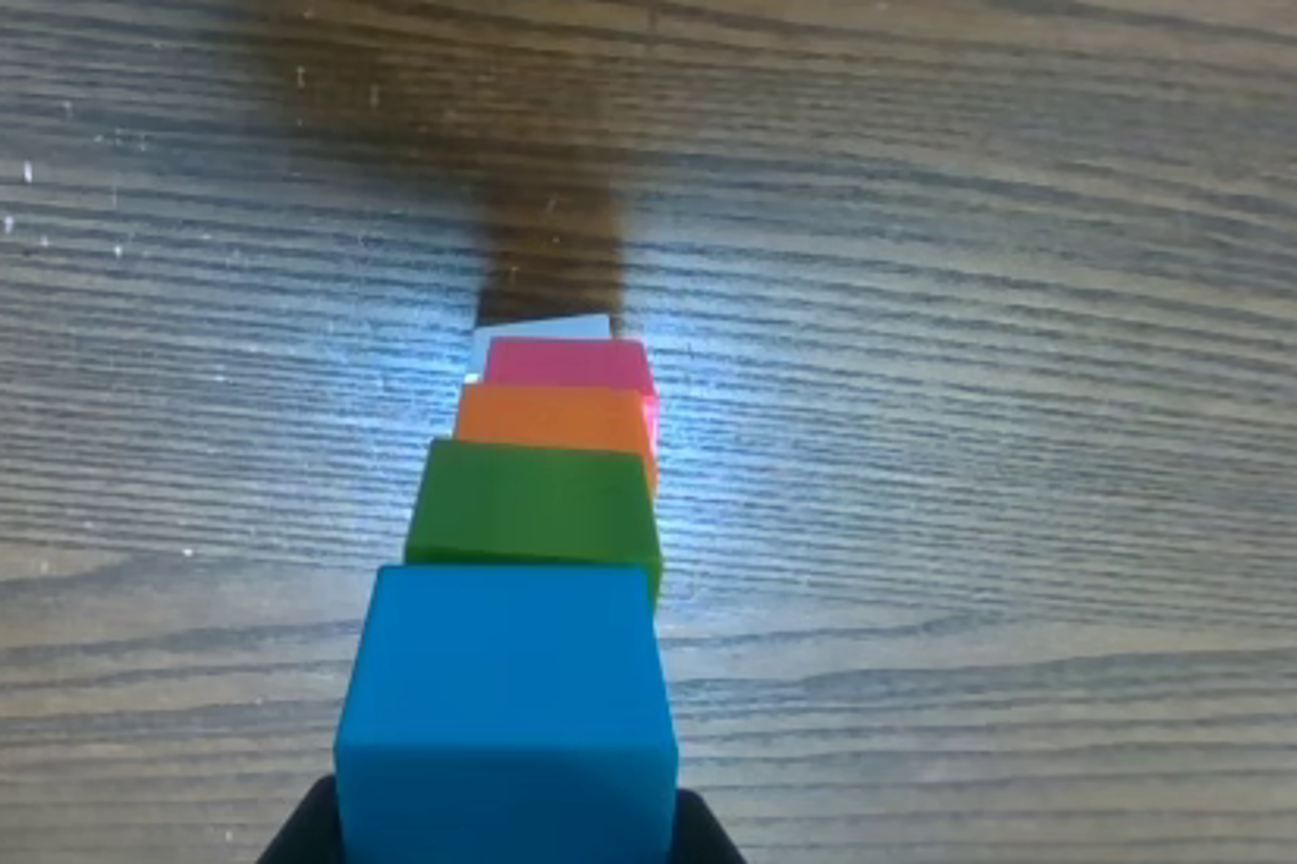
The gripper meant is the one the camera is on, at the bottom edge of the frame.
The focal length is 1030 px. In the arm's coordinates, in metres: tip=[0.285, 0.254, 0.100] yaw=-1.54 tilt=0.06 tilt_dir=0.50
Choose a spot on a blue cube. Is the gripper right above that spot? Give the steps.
Blue cube: at (510, 746)
Spot straight below the gripper: (507, 838)
Offset right in the picture: about 0.001 m
Offset up in the picture: about 0.022 m
Picture right, in the arm's axes = (cos(yaw), sin(yaw)) = (cos(-1.54), sin(-1.54)) = (0.031, -1.000)
Picture up, in the arm's axes = (-sin(yaw), cos(yaw)) = (1.000, 0.031)
Move = offset right * picture right + offset up * picture up = 0.001 * (0.031, -1.000) + 0.022 * (1.000, 0.031) = (0.022, 0.000) m
New position = tip + move = (0.285, 0.254) + (0.022, 0.000) = (0.307, 0.254) m
Distance to move = sqrt(0.022^2 + 0.000^2) = 0.022 m
Lined up (within 0.02 m)? 0.022 >= 0.02, so no
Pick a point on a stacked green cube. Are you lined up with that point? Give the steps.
Stacked green cube: at (535, 510)
Spot straight below the gripper: (507, 838)
Offset right in the picture: about 0.002 m
Offset up in the picture: about 0.024 m
Picture right, in the arm's axes = (cos(yaw), sin(yaw)) = (cos(-1.54), sin(-1.54)) = (0.031, -1.000)
Picture up, in the arm's axes = (-sin(yaw), cos(yaw)) = (1.000, 0.031)
Move = offset right * picture right + offset up * picture up = 0.002 * (0.031, -1.000) + 0.024 * (1.000, 0.031) = (0.024, -0.001) m
New position = tip + move = (0.285, 0.254) + (0.024, -0.001) = (0.309, 0.253) m
Distance to move = sqrt(0.024^2 + (-0.001)^2) = 0.024 m
Lined up (within 0.02 m)? 0.024 >= 0.02, so no
